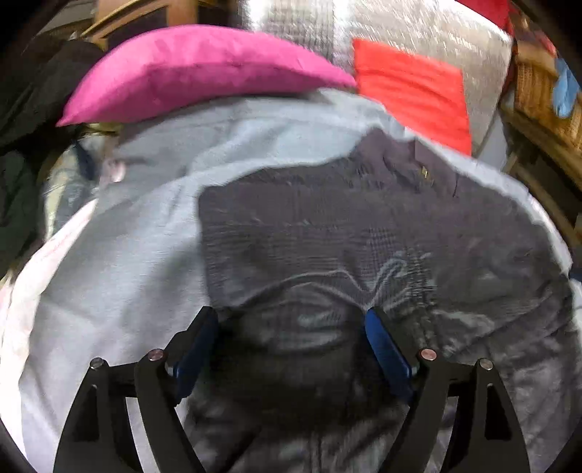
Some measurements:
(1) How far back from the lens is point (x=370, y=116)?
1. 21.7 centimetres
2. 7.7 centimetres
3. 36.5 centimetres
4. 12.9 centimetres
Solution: 3
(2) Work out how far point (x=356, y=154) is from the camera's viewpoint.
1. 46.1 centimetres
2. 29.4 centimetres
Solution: 2
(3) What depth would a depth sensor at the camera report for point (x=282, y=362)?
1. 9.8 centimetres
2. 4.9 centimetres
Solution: 1
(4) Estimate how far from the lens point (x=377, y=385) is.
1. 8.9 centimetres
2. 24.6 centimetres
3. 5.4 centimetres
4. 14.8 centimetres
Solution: 1
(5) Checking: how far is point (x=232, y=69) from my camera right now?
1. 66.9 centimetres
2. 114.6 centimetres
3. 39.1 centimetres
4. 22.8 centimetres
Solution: 4
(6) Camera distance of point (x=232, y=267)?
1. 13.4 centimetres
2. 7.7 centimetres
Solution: 1
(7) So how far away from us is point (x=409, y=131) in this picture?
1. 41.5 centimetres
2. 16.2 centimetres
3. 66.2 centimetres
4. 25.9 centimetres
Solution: 1
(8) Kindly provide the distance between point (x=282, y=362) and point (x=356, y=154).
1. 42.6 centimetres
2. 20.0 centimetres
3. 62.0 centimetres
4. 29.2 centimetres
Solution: 4
